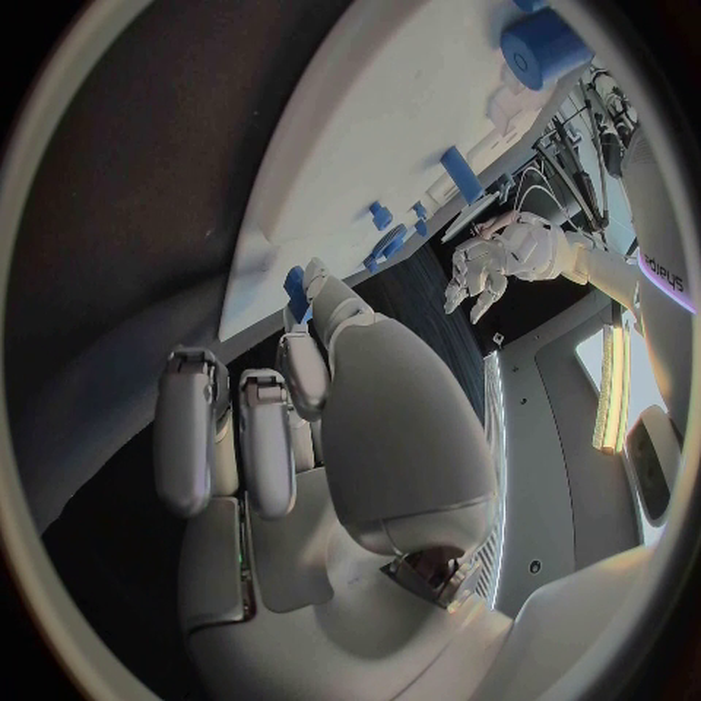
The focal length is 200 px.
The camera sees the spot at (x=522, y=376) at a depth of 1.73 m.
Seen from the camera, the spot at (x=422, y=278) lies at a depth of 1.69 m.
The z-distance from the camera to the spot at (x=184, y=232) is 0.06 m.
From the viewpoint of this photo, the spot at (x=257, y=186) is 0.07 m away.
